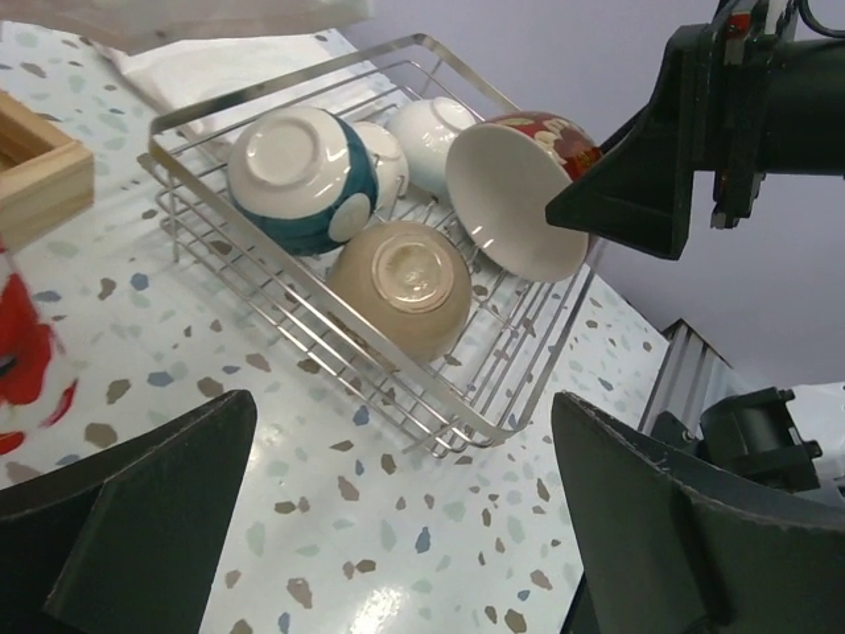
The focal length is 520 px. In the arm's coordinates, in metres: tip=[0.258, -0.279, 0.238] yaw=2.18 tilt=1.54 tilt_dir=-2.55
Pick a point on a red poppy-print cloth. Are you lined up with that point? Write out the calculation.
Red poppy-print cloth: pixel (36, 370)
Going straight down, the gripper lands at: (248, 581)
Error right in the image ≈ -0.114 m
Error up in the image ≈ 0.036 m
Image right, in the arm's axes = (cos(yaw), sin(yaw)) = (cos(2.18), sin(2.18)) = (-0.572, 0.820)
Image up, in the arm's axes = (-sin(yaw), cos(yaw)) = (-0.820, -0.572)
Move = error right × image right + error up × image up = -0.114 × (-0.572, 0.820) + 0.036 × (-0.820, -0.572) = (0.036, -0.114) m
Target = tip + move = (0.258, -0.279) + (0.036, -0.114) = (0.294, -0.393) m
Distance to move = √(0.036² + (-0.114)²) = 0.120 m
Lined up (within 0.02 m)? 0.120 ≥ 0.02, so no
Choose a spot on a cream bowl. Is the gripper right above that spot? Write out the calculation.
Cream bowl: pixel (300, 172)
Going straight down, the gripper lands at: (248, 581)
Error right in the image ≈ -0.037 m (measured parallel to the ground, though from here the point appears right of the landing spot)
Error up in the image ≈ 0.233 m
Image right, in the arm's axes = (cos(yaw), sin(yaw)) = (cos(2.18), sin(2.18)) = (-0.572, 0.820)
Image up, in the arm's axes = (-sin(yaw), cos(yaw)) = (-0.820, -0.572)
Move = error right × image right + error up × image up = -0.037 × (-0.572, 0.820) + 0.233 × (-0.820, -0.572) = (-0.170, -0.164) m
Target = tip + move = (0.258, -0.279) + (-0.170, -0.164) = (0.088, -0.443) m
Distance to move = √((-0.170)² + (-0.164)²) = 0.236 m
Lined up (within 0.02 m)? 0.236 ≥ 0.02, so no
